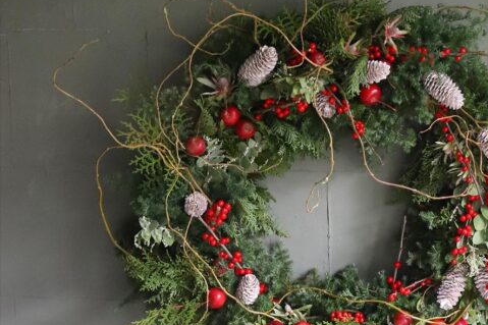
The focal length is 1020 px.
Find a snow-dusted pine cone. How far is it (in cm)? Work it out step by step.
Position in the image: (451, 287)
Edges: (442, 309), (463, 264)
Apparent size = √((463 - 442)² + (309 - 264)²) = 50 px
Real size ≈ 5.8 cm
Distance = focal length · real size / apparent size = 1020 · 5.8 / 50 = 118.3 cm
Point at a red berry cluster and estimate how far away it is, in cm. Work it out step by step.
Position in the image: (223, 241)
Edges: (210, 206), (261, 291)
Apparent size = √((261 - 210)² + (291 - 206)²) = 99 px
Real size ≈ 11.9 cm
Distance = focal length · real size / apparent size = 1020 · 11.9 / 99 = 122.6 cm
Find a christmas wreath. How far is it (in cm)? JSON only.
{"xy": [295, 118], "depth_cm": 122.9}
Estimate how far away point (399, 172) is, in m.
1.299
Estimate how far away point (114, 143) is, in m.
1.333
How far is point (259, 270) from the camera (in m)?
1.263
